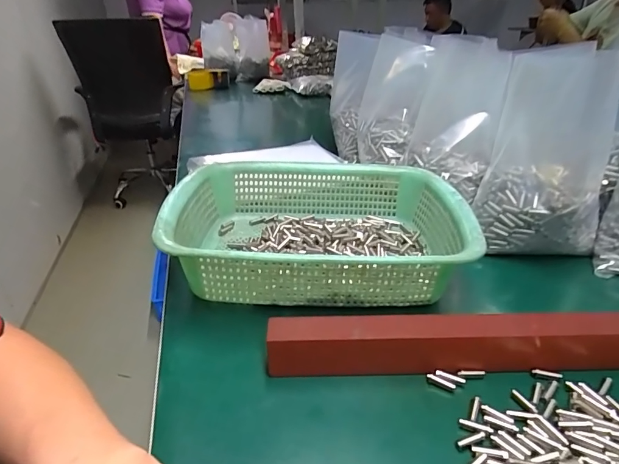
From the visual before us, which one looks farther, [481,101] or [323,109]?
[323,109]

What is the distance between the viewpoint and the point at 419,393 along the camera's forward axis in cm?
30.3

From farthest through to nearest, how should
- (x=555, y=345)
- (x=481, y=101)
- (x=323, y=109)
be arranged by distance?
(x=323, y=109) > (x=481, y=101) > (x=555, y=345)

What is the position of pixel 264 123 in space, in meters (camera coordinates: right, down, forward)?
(-0.166, -0.405, 1.531)

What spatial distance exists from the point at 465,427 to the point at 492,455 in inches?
0.91

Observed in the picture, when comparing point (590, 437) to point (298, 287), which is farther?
point (298, 287)

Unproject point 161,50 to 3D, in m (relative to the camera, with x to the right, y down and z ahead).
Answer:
(-0.741, -0.907, 2.065)

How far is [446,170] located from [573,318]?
253 mm

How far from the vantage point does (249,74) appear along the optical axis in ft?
5.143

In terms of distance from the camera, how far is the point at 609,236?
444 mm

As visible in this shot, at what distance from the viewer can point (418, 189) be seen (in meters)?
0.504

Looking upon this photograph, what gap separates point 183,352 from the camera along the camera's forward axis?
1.116 feet

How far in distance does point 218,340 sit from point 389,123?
465mm

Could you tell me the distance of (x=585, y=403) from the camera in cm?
28.4

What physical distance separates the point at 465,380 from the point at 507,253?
212 millimetres

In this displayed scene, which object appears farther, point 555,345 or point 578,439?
point 555,345

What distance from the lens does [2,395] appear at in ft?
0.781

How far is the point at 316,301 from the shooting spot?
374 mm

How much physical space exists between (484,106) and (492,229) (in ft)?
0.572

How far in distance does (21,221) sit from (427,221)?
197.6cm

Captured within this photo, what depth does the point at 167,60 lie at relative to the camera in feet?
6.760

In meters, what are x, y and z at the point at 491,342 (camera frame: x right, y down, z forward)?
(0.146, 0.088, 0.325)

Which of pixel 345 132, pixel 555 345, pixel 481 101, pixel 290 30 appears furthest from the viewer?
pixel 290 30
